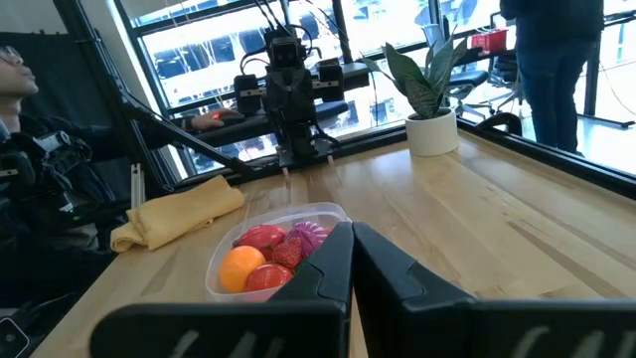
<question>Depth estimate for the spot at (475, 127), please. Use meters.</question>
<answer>about 0.717 m</answer>
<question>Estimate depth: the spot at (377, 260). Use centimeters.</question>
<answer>about 7.7 cm</answer>
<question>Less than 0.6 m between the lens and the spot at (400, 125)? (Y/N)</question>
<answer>N</answer>
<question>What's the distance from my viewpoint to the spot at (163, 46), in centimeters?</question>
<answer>about 333.1 cm</answer>
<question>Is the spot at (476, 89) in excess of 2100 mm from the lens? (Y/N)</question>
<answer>Y</answer>
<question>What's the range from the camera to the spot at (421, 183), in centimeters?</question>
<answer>about 54.4 cm</answer>
